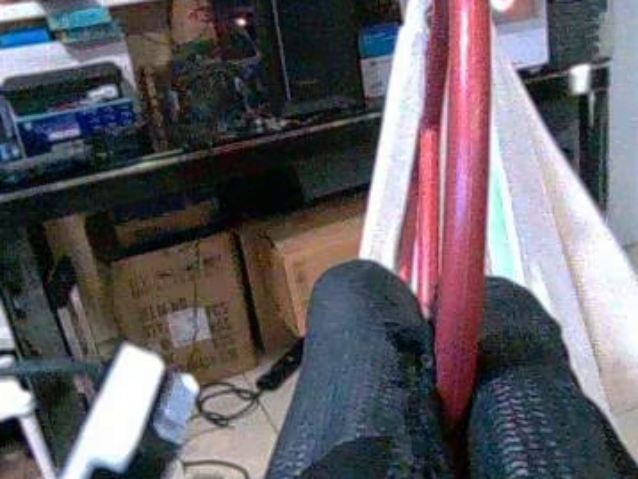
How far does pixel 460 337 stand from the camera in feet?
0.224

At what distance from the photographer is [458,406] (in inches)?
2.69

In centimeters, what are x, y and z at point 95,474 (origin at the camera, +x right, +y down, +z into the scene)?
(-7.4, 7.8, 24.6)

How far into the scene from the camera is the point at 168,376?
10.41 inches

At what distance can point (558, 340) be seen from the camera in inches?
3.00

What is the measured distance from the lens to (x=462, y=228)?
7.1cm

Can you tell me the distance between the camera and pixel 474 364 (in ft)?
0.227

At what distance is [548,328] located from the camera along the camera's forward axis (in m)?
0.078

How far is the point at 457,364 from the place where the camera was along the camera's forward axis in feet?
0.224

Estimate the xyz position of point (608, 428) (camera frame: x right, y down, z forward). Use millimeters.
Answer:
(28, 18, 68)

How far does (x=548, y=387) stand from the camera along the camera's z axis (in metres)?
0.067
